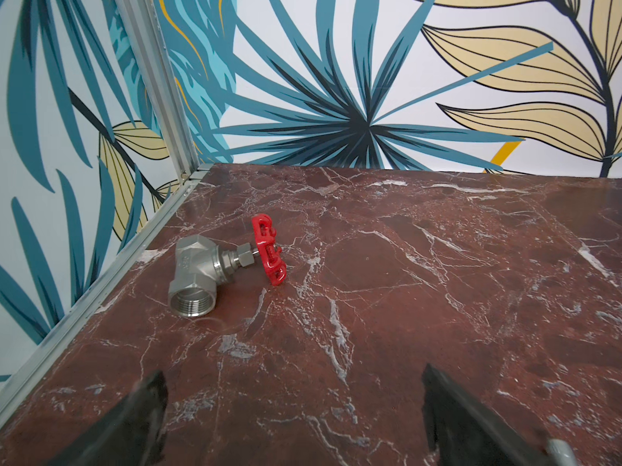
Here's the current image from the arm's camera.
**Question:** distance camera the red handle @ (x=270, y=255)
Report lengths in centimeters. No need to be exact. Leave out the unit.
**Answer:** 22

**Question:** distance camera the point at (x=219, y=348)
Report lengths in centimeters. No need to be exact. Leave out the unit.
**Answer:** 21

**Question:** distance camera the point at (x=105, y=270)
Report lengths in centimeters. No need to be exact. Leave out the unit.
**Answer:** 33

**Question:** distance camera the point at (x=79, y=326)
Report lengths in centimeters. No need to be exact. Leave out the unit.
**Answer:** 22

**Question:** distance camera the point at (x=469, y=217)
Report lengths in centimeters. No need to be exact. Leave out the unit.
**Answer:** 33

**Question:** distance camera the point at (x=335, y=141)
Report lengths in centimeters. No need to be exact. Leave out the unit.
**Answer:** 43

